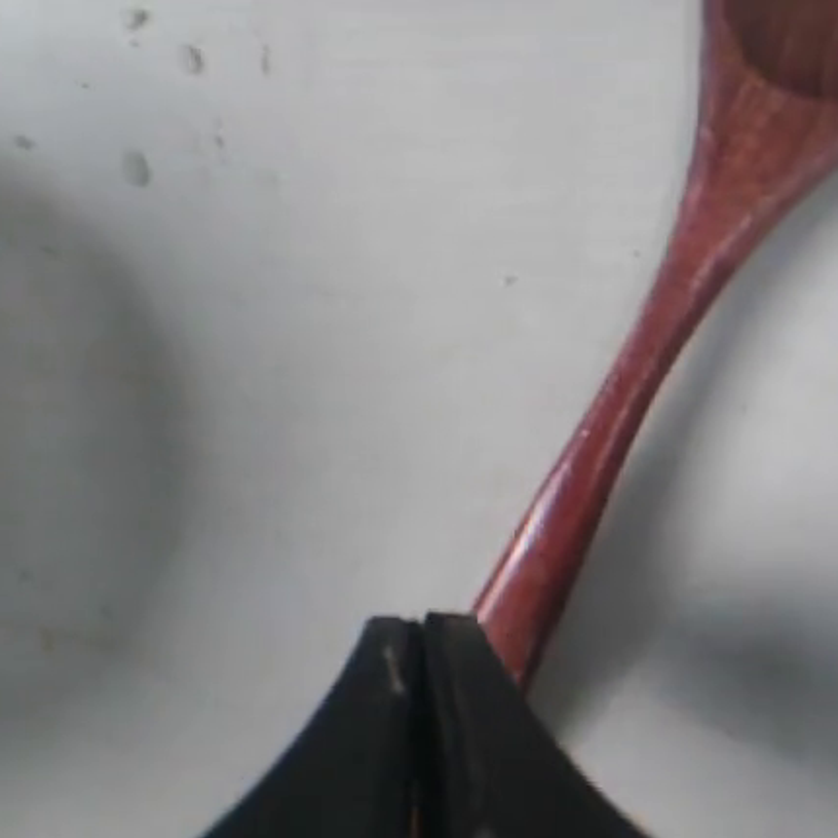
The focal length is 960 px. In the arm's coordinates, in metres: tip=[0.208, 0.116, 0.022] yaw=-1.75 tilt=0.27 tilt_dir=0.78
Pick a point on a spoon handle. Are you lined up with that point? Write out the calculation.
Spoon handle: at (626, 400)
Where the gripper would land: (471, 583)
Offset right in the image ~ 0.022 m
Offset up in the image ~ 0.031 m
Image right, in the arm's axes = (cos(yaw), sin(yaw)) = (cos(-1.75), sin(-1.75)) = (-0.178, -0.984)
Image up, in the arm's axes = (-sin(yaw), cos(yaw)) = (0.984, -0.178)
Move = offset right * image right + offset up * image up = 0.022 * (-0.178, -0.984) + 0.031 * (0.984, -0.178) = (0.027, -0.027) m
New position = tip + move = (0.208, 0.116) + (0.027, -0.027) = (0.235, 0.089) m
Length of the move = sqrt(0.027**2 + (-0.027)**2) = 0.038 m
Lined up (within 0.02 m)? 0.038 >= 0.02, so no
